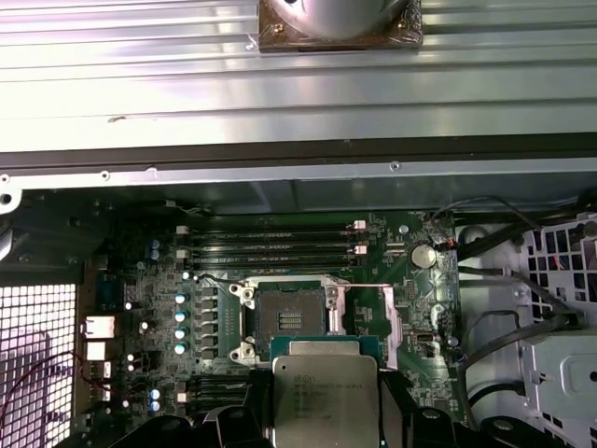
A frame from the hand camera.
- So how far away from us is the spot at x=451, y=366 in this picture?
- Approximately 30.3 cm.
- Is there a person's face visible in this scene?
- No, there is no face visible in the photo.
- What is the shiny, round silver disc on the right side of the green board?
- It is a coin cell battery.
- Is the point at x=390, y=322 nearer than 50 cm to the camera or not? Return a boolean.
- True
- Does the gap between the lens and the spot at x=206, y=254 exceed 80 cm? Return a boolean.
- False
- Range to the spot at x=48, y=399?
- Approximately 25.3 cm.
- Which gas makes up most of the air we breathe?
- Nitrogen
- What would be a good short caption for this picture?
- A robot gripper holds a processor over an open computer's motherboard.
